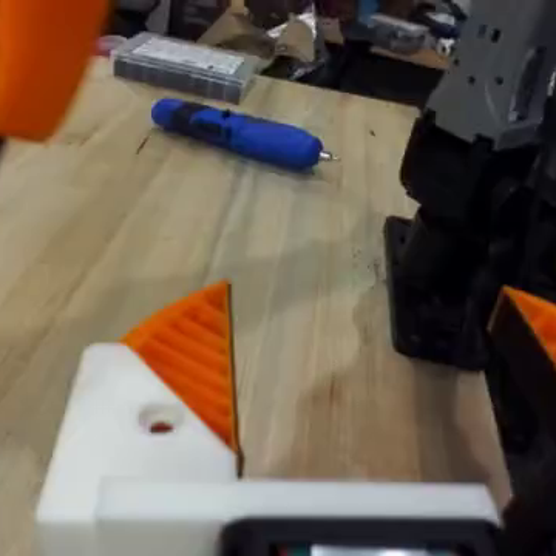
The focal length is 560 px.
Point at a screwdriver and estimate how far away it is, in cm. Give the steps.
Position in the image: (271, 141)
Endpoints: (152, 108), (335, 159)
Size in the image = √((335 - 152)² + (159 - 108)²) = 190 px
Actual size ≈ 22.6 cm
Depth = focal length · actual size / size in the image = 560 · 22.6 / 190 = 66.6 cm
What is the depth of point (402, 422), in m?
0.376
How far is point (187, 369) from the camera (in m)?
0.150
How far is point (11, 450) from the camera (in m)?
0.314
